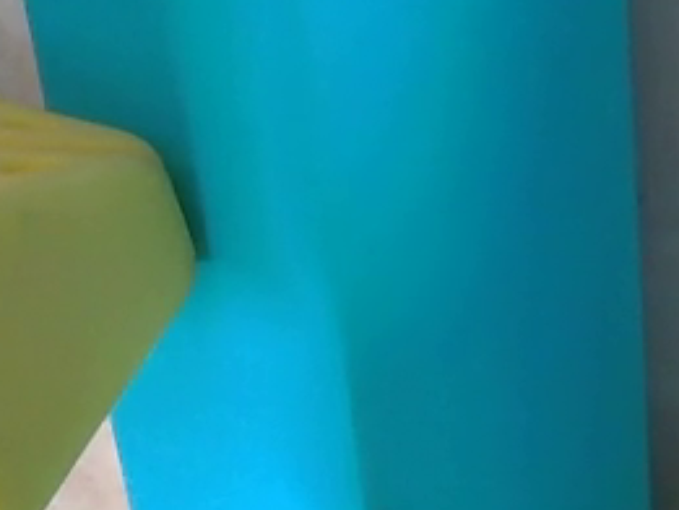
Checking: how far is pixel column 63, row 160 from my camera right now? 3.7 in
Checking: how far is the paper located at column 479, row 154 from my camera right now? 2.4 in
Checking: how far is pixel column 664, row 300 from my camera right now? 3.0 in
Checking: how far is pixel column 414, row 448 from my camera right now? 2.6 in
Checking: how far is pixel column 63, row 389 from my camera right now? 3.5 in
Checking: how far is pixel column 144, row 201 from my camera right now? 3.9 in
